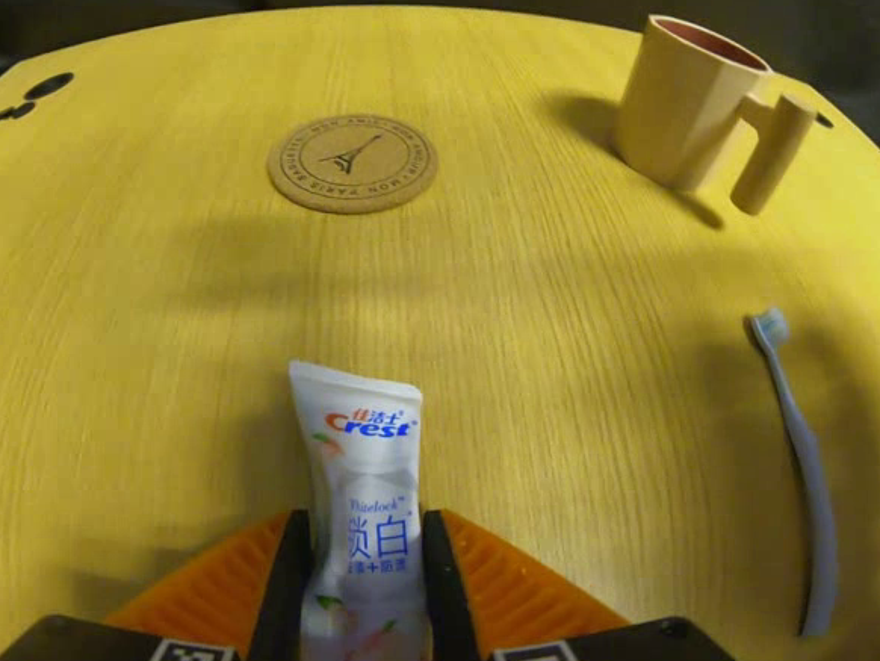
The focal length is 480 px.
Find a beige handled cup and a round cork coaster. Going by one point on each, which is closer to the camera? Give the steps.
Beige handled cup: pixel (697, 76), depth ≈ 17.0 cm
Round cork coaster: pixel (354, 162), depth ≈ 25.5 cm
Depths: 17.0 < 25.5
Answer: beige handled cup
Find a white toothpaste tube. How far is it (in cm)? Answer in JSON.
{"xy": [362, 613], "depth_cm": 10.6}
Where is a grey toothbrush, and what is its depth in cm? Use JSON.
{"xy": [765, 325], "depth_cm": 18.6}
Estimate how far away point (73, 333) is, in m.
0.195
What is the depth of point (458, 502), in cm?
15.6
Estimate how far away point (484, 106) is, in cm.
29.3
